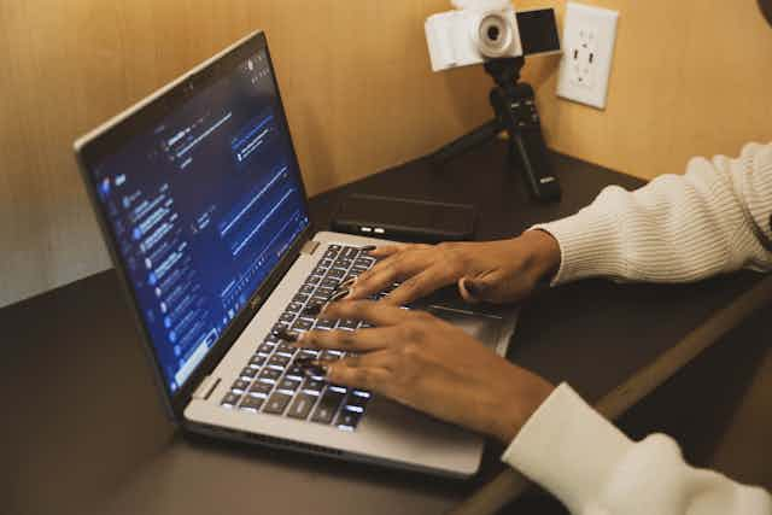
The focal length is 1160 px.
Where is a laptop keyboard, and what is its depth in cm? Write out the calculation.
Pixel: (281, 358)
Edge pixels: (281, 414), (346, 247)
Apparent span = √((346 − 281)² + (414 − 247)²) = 179 px
Physical span ≈ 15.2 cm
Depth = focal length × physical span / apparent span = 1160 × 15.2 / 179 = 98.5 cm
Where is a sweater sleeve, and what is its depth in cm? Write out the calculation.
Pixel: (673, 223)
Edge pixels: (562, 255), (770, 199)
Apparent span = √((770 − 562)² + (255 − 199)²) = 215 px
Physical span ≈ 21.8 cm
Depth = focal length × physical span / apparent span = 1160 × 21.8 / 215 = 117.6 cm
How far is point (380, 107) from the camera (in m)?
1.410
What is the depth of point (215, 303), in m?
1.022
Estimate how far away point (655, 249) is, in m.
1.167
